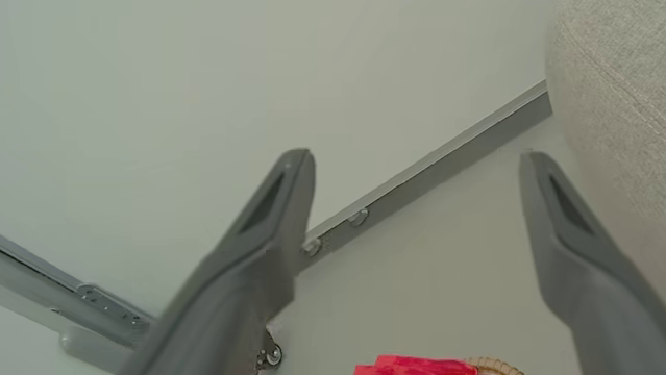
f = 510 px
<question>Camera-wise, the spot at [660, 319] or the spot at [122, 277], which is closer?</question>
<answer>The spot at [660, 319]</answer>
<question>quick q: the spot at [389, 207] farther from cam than the spot at [275, 204]?</question>
<answer>Yes</answer>
<question>distance camera the spot at [125, 197]
In cm, please.</question>
<answer>82.4cm</answer>
<question>How far away from the viewer does the spot at [112, 106] sit? In cm, please.</question>
<answer>72.4cm</answer>
